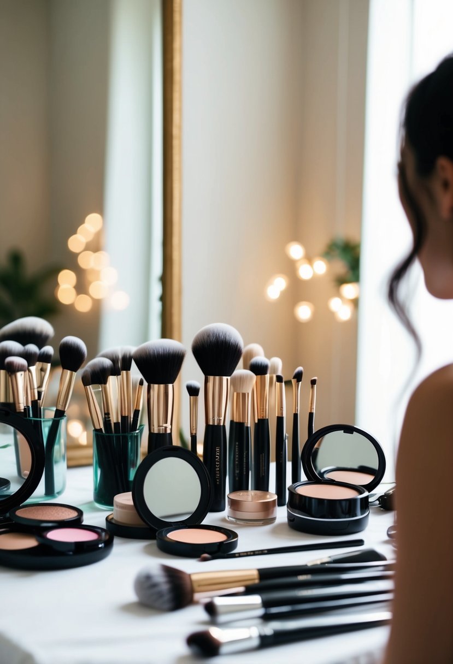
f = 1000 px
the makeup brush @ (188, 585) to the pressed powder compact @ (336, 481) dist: 25cm
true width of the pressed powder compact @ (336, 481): 7cm
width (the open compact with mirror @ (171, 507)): 8cm
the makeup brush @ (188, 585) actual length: 18cm
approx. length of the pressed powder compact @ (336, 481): 11cm
